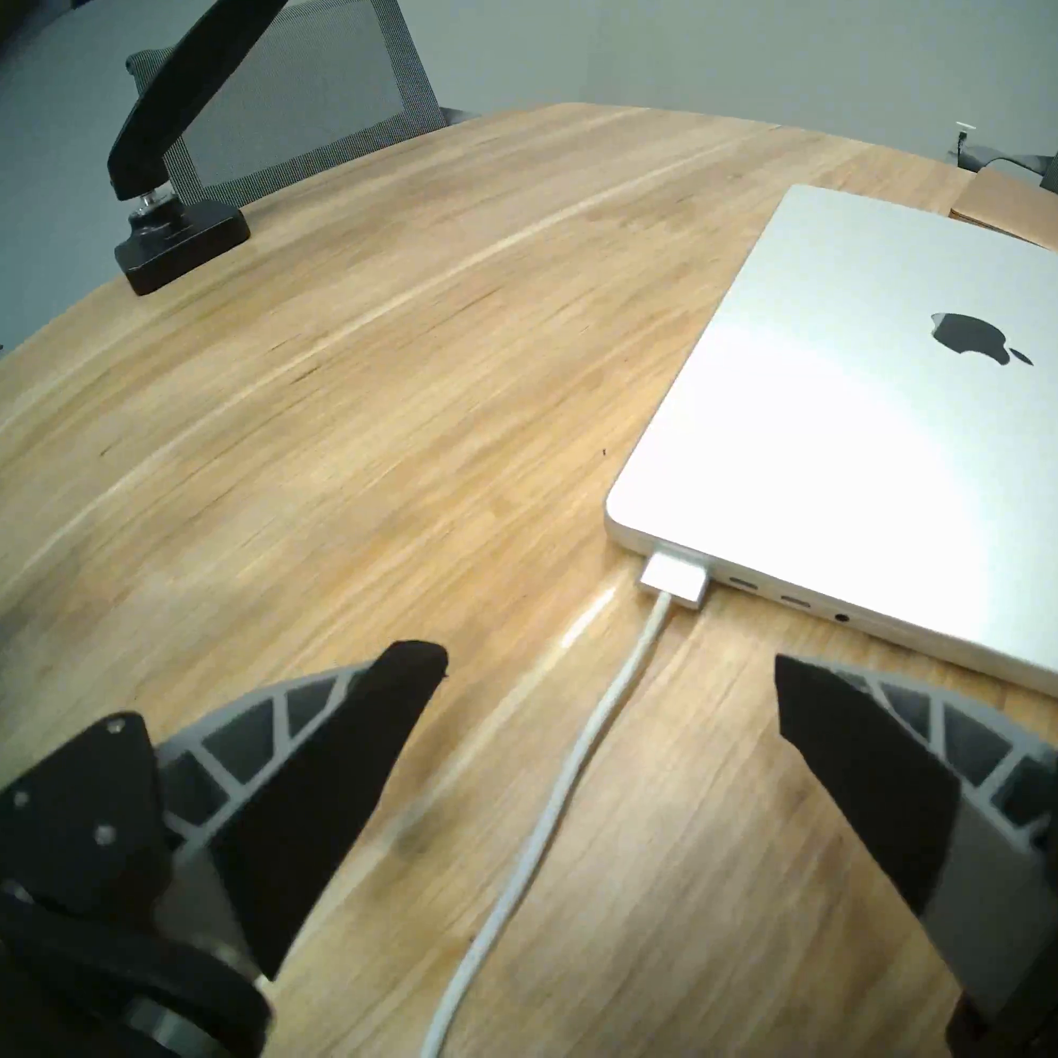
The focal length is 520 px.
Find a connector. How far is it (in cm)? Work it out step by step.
Position in the image: (672, 578)
Edges: (645, 565), (706, 592)
Apparent span = sqrt((706 - 645)^2 + (592 - 565)^2) = 67 px
Real span: about 1.8 cm
Distance = focal length * real span / apparent span = 520 * 1.8 / 67 = 14.0 cm
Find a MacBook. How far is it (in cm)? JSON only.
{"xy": [964, 472], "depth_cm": 15.9}
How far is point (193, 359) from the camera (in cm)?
24.8
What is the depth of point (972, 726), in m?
0.068
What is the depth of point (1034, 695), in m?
0.128
